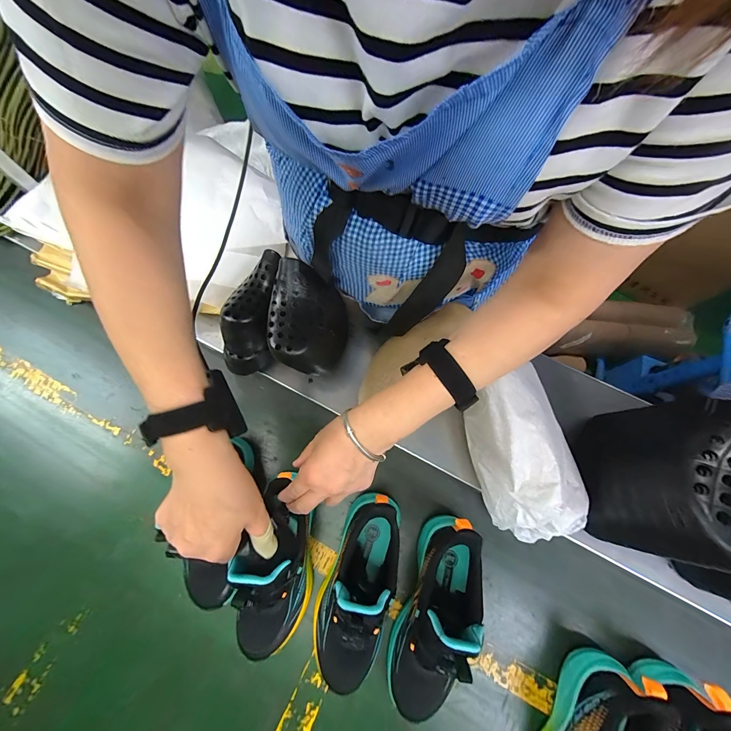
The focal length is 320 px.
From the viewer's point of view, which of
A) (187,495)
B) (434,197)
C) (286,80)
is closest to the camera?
(286,80)

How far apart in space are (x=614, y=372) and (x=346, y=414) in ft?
3.624

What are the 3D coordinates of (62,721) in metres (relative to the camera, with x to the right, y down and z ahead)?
(-0.349, 0.410, 0.364)

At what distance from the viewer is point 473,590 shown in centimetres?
35.7

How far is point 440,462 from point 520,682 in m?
0.264

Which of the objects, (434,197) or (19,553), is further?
(19,553)

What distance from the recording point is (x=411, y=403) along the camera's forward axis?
0.956ft

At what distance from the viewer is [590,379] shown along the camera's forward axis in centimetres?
46.9

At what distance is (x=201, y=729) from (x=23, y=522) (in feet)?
1.147

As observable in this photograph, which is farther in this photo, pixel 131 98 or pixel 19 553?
pixel 19 553

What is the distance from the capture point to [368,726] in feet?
1.201

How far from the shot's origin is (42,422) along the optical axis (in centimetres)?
47.3

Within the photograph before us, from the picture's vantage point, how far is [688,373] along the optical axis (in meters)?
0.791

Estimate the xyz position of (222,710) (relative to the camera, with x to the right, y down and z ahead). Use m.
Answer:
(-0.169, 0.409, 0.375)

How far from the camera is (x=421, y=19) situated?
134 mm

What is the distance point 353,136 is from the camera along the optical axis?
0.633 feet

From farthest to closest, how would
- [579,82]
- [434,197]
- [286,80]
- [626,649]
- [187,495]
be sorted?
1. [626,649]
2. [187,495]
3. [434,197]
4. [286,80]
5. [579,82]

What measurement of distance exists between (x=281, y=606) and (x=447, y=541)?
20.6 cm

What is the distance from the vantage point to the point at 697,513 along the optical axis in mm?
288

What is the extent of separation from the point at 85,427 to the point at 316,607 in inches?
16.59

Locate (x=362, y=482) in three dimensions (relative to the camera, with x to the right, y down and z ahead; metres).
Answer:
(-0.003, 0.120, 0.326)

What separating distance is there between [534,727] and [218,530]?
0.439 m
